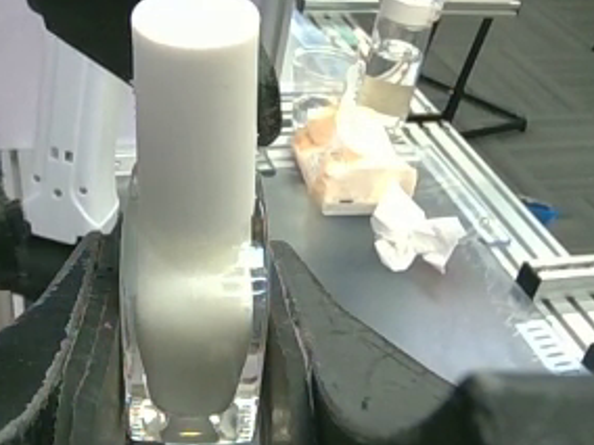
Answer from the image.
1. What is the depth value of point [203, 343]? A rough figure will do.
about 4 inches
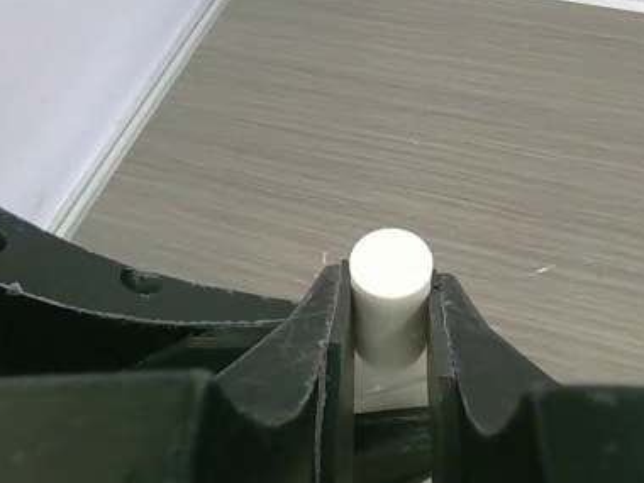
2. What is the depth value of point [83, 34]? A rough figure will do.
about 27 inches
